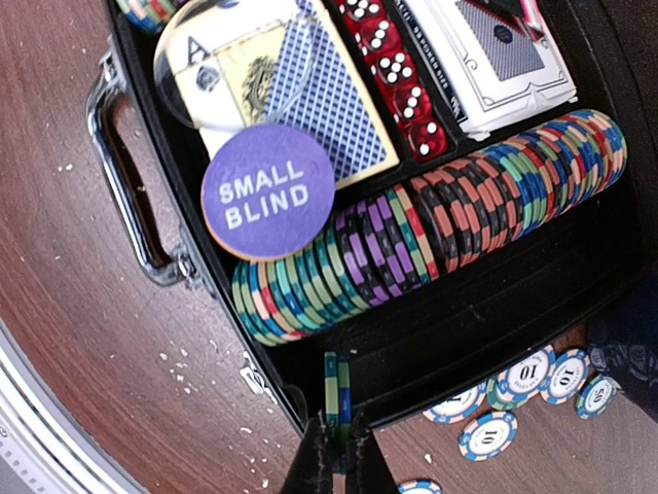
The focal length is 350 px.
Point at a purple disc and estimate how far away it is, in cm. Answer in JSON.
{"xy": [268, 189], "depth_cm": 11.4}
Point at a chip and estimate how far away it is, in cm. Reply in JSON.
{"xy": [489, 434], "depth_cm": 18.0}
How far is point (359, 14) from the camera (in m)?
0.12
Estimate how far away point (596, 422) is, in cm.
18.9
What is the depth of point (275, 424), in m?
0.17
